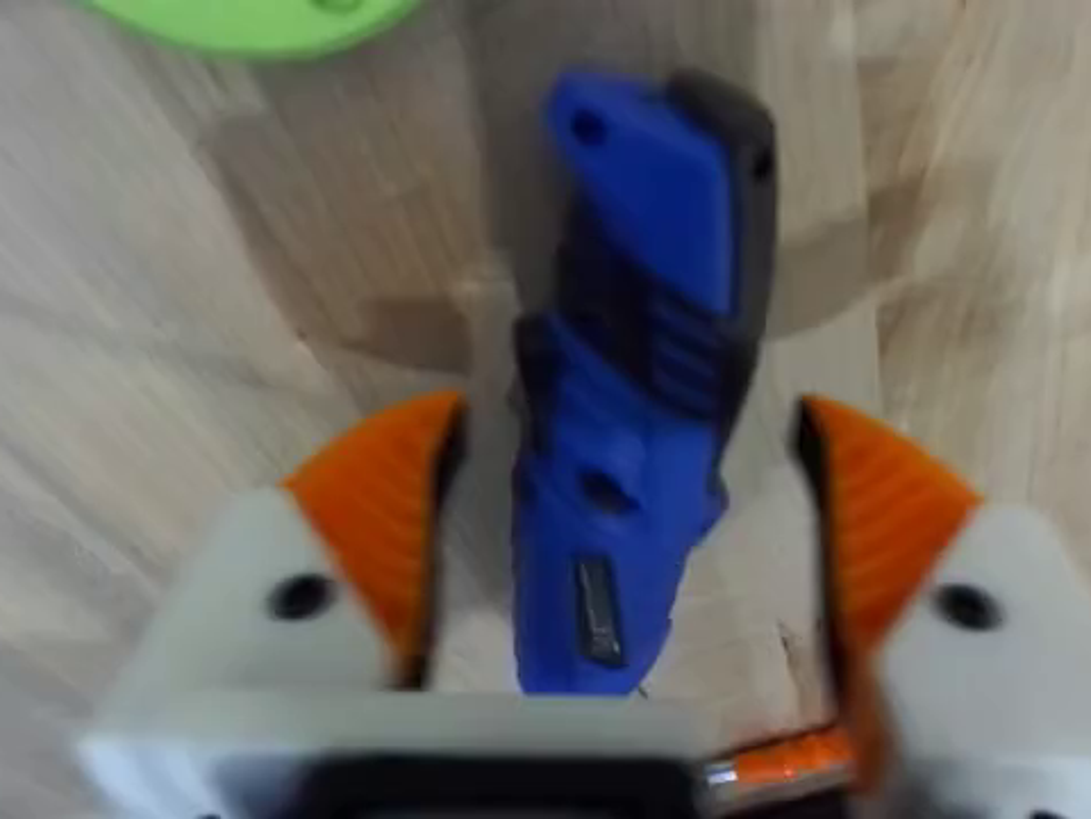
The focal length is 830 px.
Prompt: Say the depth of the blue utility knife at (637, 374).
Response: The distance between the camera and the blue utility knife at (637, 374) comes out to 16.7 cm.

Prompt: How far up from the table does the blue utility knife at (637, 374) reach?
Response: The blue utility knife at (637, 374) stands 6.0 cm high.

